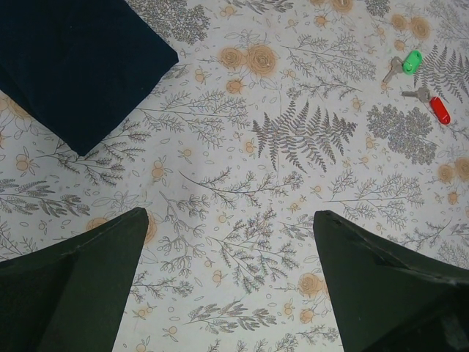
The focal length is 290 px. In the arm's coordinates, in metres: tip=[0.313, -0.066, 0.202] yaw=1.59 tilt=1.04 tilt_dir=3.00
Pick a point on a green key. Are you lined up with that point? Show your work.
Green key: pixel (411, 64)
Going straight down, the gripper lands at: (188, 218)
Gap right in the picture: about 0.337 m
Gap up in the picture: about 0.238 m
Picture right, in the arm's axes = (cos(yaw), sin(yaw)) = (cos(1.59), sin(1.59)) = (-0.019, 1.000)
Picture up, in the arm's axes = (-sin(yaw), cos(yaw)) = (-1.000, -0.019)
Move = gap right * picture right + gap up * picture up = 0.337 * (-0.019, 1.000) + 0.238 * (-1.000, -0.019) = (-0.244, 0.332) m
Goal = tip + move = (0.313, -0.066) + (-0.244, 0.332) = (0.069, 0.266) m
Length of the move = sqrt((-0.244)^2 + 0.332^2) = 0.412 m
Lined up (within 0.02 m)? 0.412 >= 0.02, so no
